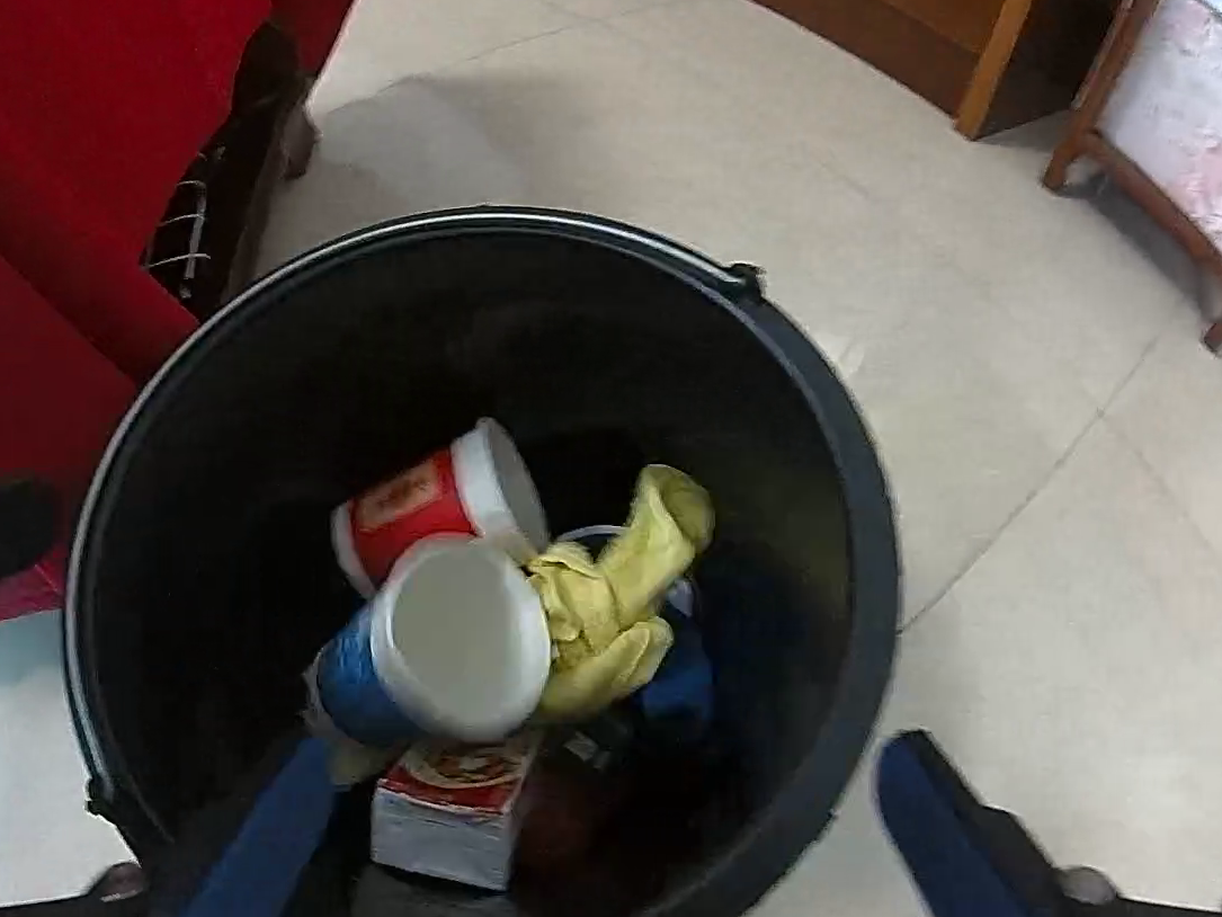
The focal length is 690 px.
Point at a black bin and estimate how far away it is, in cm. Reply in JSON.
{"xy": [603, 341], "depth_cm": 25.5}
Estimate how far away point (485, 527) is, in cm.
27.2
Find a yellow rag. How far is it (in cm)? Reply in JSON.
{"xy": [608, 641], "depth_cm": 28.0}
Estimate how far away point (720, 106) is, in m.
0.645
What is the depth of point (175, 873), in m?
0.067
